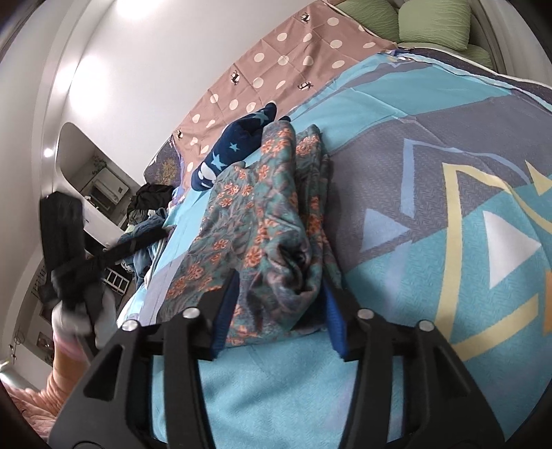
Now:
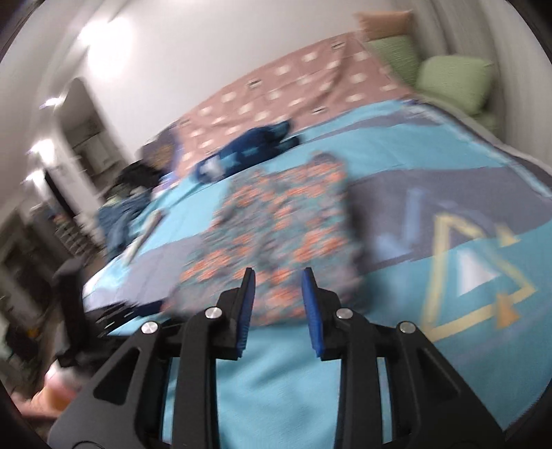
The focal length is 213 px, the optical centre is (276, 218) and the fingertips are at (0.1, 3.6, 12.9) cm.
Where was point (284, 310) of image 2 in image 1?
[252, 325]
